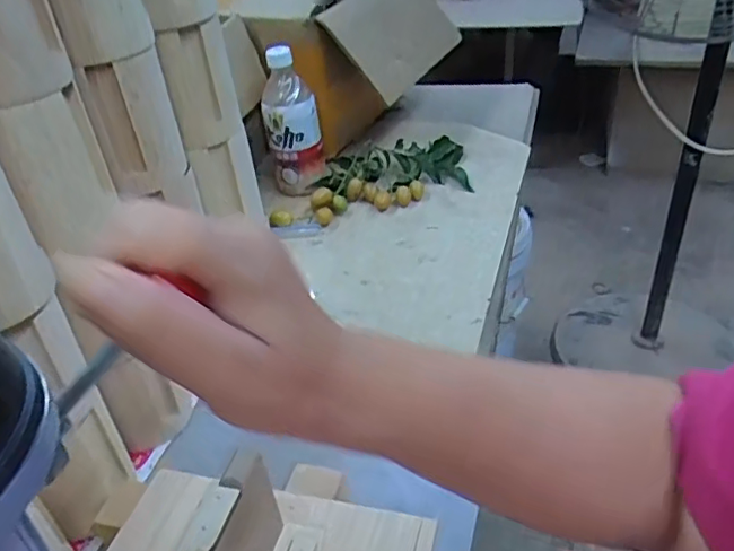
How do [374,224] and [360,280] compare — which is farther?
[374,224]

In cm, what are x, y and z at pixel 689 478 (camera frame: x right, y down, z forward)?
(13.1, 8.2, 25.9)

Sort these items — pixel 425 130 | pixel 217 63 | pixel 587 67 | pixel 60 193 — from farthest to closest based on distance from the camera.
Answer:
pixel 587 67 > pixel 425 130 > pixel 217 63 > pixel 60 193

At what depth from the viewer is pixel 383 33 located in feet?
3.01

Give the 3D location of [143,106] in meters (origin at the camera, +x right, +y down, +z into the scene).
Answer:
(-0.160, -0.121, 0.456)

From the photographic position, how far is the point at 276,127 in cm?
80.1

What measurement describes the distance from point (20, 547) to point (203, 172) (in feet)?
1.29

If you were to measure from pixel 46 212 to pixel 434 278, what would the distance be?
1.294 ft

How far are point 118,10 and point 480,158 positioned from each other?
56.3 cm

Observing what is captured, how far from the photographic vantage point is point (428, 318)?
624 mm

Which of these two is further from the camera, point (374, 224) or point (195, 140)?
point (374, 224)

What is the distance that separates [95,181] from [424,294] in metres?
0.35

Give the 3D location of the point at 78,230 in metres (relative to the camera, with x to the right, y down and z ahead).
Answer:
(-0.187, -0.029, 0.413)

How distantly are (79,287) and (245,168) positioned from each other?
1.366 feet

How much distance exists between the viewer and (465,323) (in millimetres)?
623

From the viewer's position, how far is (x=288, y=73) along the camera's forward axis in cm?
77.6

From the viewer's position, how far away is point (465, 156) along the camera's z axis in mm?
897

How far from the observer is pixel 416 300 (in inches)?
25.79

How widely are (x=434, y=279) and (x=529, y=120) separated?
0.54 meters

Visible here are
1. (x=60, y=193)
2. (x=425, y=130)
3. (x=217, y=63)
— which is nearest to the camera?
(x=60, y=193)

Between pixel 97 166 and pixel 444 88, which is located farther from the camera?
pixel 444 88

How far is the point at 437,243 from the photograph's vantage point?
72.8cm

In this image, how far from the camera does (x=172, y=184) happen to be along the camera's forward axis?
49.0 cm
